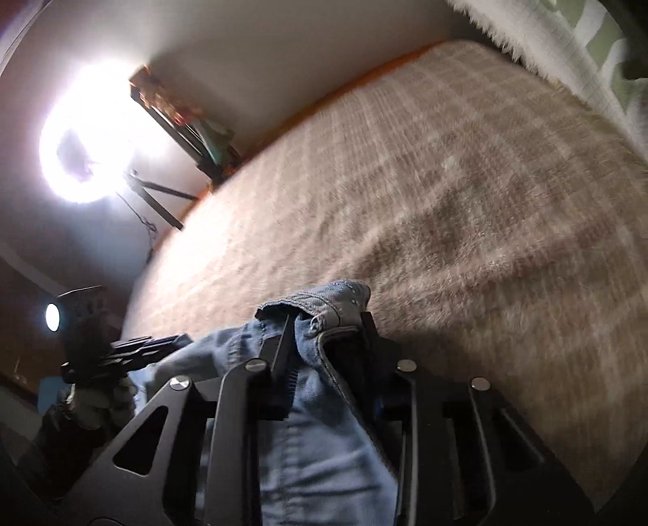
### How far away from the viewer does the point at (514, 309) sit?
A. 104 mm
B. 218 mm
A

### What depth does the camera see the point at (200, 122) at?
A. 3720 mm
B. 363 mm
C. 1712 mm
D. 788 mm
B

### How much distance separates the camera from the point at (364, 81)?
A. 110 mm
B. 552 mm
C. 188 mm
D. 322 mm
D

